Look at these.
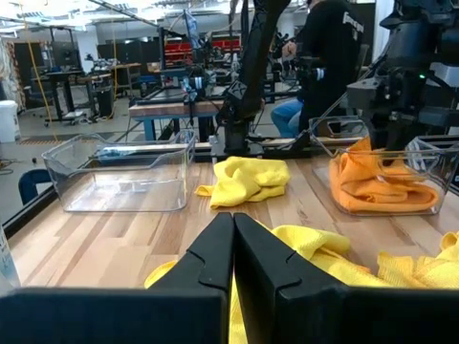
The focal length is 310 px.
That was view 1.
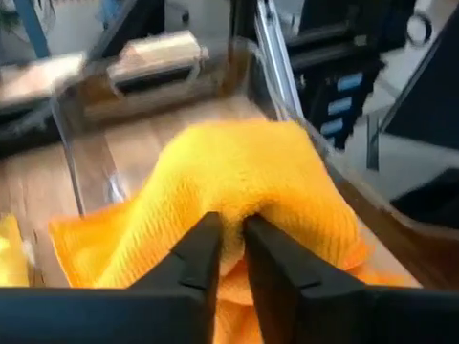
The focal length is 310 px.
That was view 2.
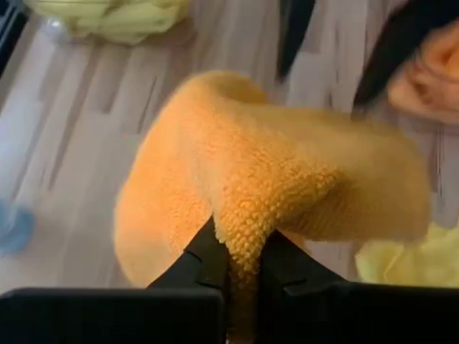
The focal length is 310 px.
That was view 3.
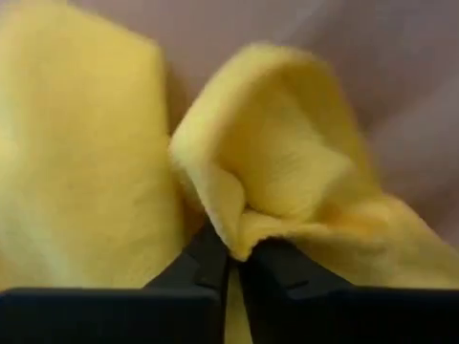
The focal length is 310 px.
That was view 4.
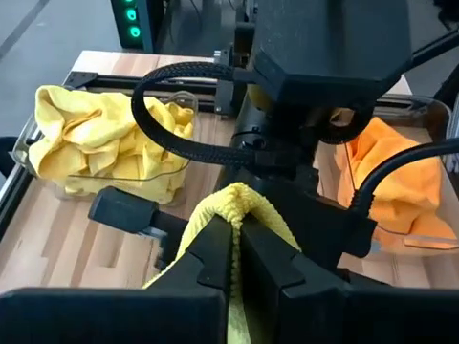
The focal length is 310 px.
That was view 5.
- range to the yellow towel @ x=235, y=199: 10.0 centimeters
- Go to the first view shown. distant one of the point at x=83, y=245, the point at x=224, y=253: the point at x=83, y=245
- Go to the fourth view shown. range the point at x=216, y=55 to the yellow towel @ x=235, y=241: 6.5 centimeters
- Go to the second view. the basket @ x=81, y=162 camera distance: 29.8 centimeters
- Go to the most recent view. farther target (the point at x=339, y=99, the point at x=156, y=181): the point at x=156, y=181
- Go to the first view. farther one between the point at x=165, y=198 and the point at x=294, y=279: the point at x=165, y=198
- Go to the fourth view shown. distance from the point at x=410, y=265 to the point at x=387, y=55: 6.5 centimeters
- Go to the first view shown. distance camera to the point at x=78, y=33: 409.5 centimeters
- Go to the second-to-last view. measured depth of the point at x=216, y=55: 10.9 centimeters
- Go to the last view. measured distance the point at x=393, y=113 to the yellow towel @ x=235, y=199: 60.5 centimeters
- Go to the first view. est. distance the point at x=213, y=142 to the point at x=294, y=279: 77.0 centimeters
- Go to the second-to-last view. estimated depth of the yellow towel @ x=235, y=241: 8.2 centimeters
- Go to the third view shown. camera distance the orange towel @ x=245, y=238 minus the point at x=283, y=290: 2.2 centimeters
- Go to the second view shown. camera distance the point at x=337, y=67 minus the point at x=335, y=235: 33.6 centimeters
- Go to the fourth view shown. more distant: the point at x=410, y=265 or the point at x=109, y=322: the point at x=410, y=265
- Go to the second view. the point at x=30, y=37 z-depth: 162.2 centimeters
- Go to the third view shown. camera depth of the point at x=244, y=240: 8.1 centimeters
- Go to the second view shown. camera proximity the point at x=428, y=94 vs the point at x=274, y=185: the point at x=274, y=185
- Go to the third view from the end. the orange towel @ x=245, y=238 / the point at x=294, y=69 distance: 37.2 centimeters
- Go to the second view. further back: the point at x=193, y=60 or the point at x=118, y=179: the point at x=193, y=60
